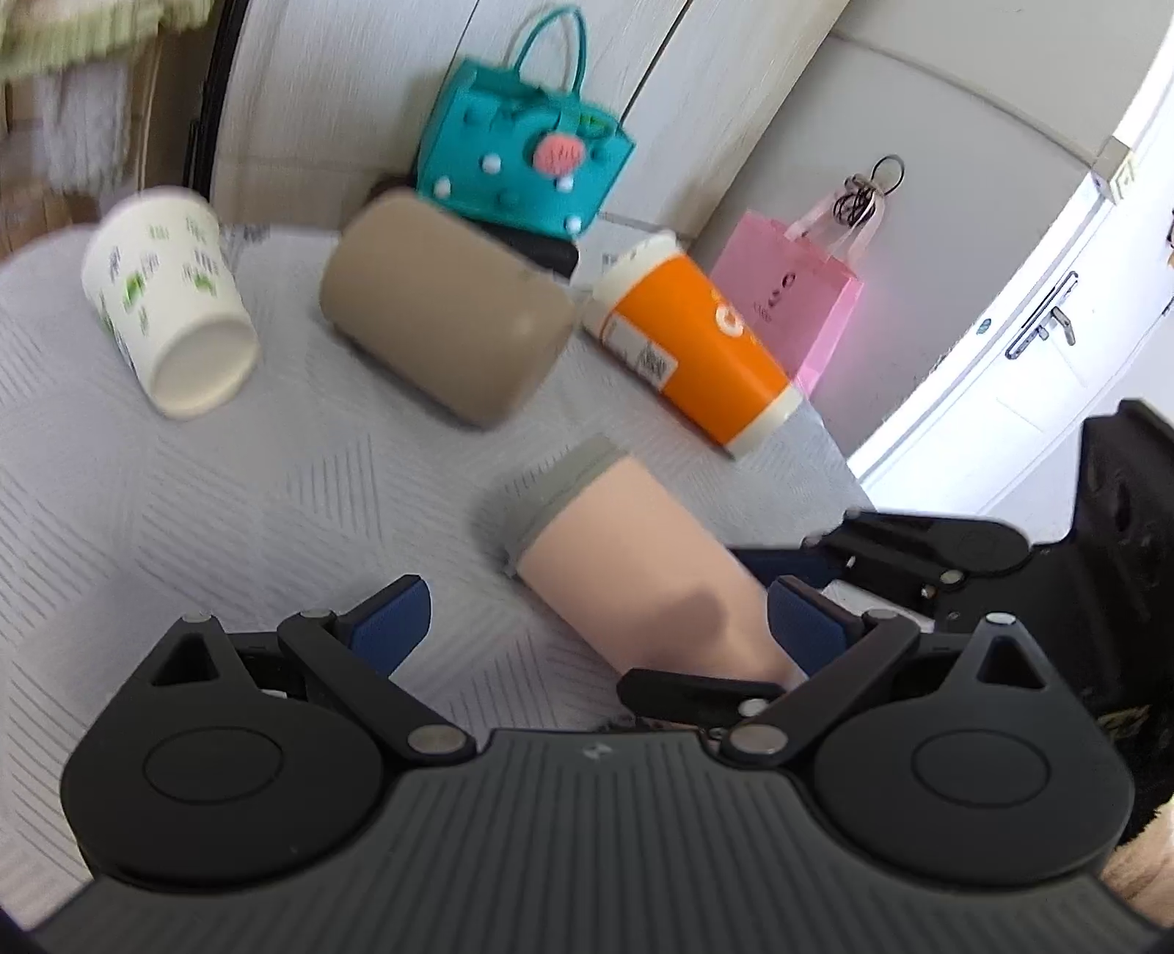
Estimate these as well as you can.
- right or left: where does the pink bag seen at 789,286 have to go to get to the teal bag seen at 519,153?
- Left
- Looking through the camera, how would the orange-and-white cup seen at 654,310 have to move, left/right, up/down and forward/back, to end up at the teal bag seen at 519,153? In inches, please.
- Left: 5.5 in; up: 13.4 in; forward: 14.8 in
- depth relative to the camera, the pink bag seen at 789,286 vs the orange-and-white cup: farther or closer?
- Farther
